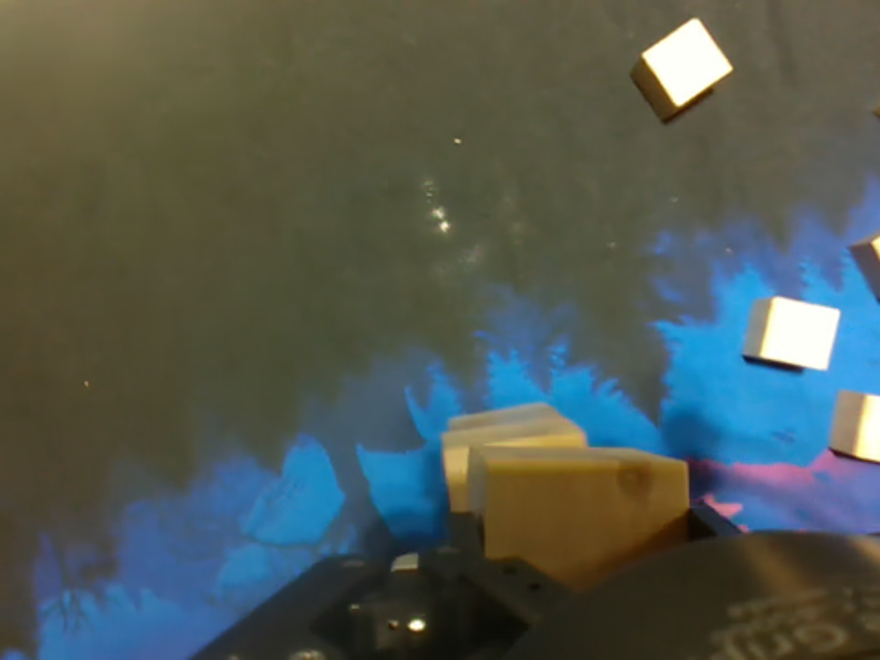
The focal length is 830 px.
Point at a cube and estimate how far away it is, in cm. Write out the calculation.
Location: (789, 340)
Endpoints: (784, 363), (798, 301)
Span in the image = √((798 − 784)² + (363 − 301)²) = 64 px
Real span ≈ 3.0 cm
Distance from the camera = focal length × real span ÷ span in the image = 830 × 3.0 ÷ 64 = 38.9 cm
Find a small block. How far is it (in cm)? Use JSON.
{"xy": [879, 424], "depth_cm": 39.3}
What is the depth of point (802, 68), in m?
0.421
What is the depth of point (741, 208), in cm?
42.1
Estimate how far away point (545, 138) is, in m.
0.423
